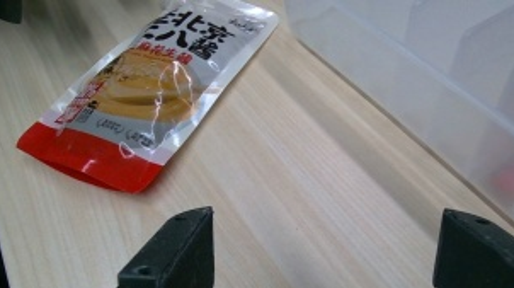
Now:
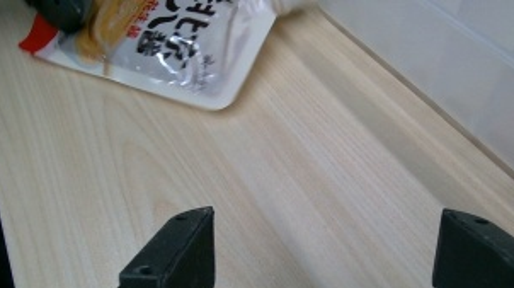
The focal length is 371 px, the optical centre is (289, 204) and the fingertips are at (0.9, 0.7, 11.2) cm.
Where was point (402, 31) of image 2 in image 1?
[361, 55]
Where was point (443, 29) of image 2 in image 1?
[393, 54]
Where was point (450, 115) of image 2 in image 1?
[407, 127]
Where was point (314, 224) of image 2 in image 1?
[286, 226]
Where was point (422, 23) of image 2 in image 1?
[376, 48]
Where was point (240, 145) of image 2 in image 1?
[221, 158]
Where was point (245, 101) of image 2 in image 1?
[225, 117]
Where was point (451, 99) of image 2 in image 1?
[407, 114]
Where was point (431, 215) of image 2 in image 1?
[391, 217]
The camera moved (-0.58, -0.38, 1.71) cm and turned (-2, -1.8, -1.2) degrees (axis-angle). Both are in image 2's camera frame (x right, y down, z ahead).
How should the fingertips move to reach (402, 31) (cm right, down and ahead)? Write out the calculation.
Match in image 1: (361, 55)
Lens distortion: small
Without the rotation = (361, 55) rotated by (2, 1.8, 1.2) degrees = (378, 40)
Shift in x = 378 - 402 = -24 px
Pixels from centre = 378 - 289 = 89 px
Depth = (focal length * move right - pixels from centre * move ahead) / shift = (371 * (-0.58) - 89 * 1.71) / (-24) = (-215.18 - 152.19) / (-24) = -367.37 / (-24) = 15.3 cm
Right of the camera = (x - centre x) * depth / focal length = (402 - 289) * 15.3 / 371 = 4.7 cm
Down from the camera = (y - centre y) * depth / focal length = (31 - 204) * 15.3 / 371 = -7.1 cm
From the fingertips = (right, down, depth) - fingertips = (4.7, -7.1, 15.3) - (0.9, 0.7, 11.2) = (3.8, -7.8, 4.1) cm
Between the fingers? no
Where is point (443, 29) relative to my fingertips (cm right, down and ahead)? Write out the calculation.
Match in image 1: (393, 54)
Lens distortion: small
Without the rotation = (393, 54) rotated by (2, 1.8, 1.2) degrees = (411, 40)
Shift in x = 411 - 443 = -32 px
Pixels from centre = 411 - 289 = 122 px
Depth = (focal length * move right - pixels from centre * move ahead) / shift = (371 * (-0.58) - 122 * 1.71) / (-32) = (-215.18 - 208.62) / (-32) = -423.8 / (-32) = 13.2 cm
Right of the camera = (x - centre x) * depth / focal length = (443 - 289) * 13.2 / 371 = 5.5 cm
Down from the camera = (y - centre y) * depth / focal length = (29 - 204) * 13.2 / 371 = -6.2 cm
From the fingertips = (right, down, depth) - fingertips = (5.5, -6.2, 13.2) - (0.9, 0.7, 11.2) = (4.6, -6.9, 2.0) cm
Between the fingers? no
